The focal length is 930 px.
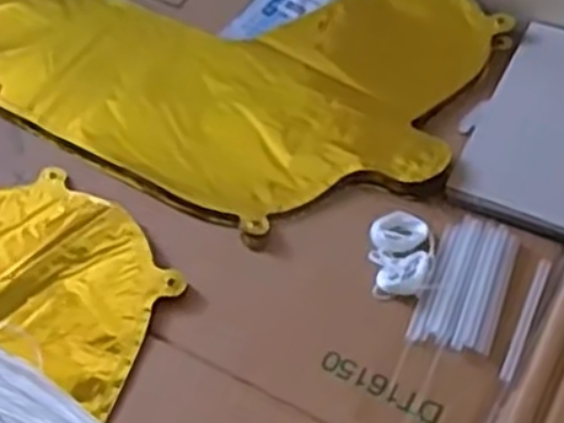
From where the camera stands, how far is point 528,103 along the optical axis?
598 millimetres

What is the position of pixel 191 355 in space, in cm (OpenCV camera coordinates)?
(-4.8, 7.5, 47.8)

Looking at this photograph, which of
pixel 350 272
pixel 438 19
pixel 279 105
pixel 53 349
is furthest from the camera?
pixel 438 19

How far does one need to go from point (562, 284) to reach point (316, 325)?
0.137 meters

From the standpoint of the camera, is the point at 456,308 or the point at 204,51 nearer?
the point at 456,308

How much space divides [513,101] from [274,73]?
0.487 feet

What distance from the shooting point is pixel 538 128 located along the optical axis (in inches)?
23.02

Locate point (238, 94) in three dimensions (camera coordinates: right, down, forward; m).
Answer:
(-0.028, -0.074, 0.591)

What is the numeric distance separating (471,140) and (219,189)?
155 millimetres

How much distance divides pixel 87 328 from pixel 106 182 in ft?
0.340

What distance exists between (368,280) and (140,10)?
261 millimetres

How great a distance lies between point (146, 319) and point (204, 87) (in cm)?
17.5

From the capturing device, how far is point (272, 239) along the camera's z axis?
528mm

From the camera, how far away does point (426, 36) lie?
0.633 m

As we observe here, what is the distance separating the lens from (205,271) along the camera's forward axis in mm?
509

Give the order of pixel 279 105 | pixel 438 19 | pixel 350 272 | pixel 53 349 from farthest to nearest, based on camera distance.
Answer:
pixel 438 19
pixel 279 105
pixel 350 272
pixel 53 349

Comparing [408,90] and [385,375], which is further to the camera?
[408,90]

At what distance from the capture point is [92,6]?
644 millimetres

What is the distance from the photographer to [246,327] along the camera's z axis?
19.35 inches

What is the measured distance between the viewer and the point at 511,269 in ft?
1.715

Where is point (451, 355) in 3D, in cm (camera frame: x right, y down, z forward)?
(8.7, 7.5, 48.9)

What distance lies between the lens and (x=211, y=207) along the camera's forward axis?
0.538m
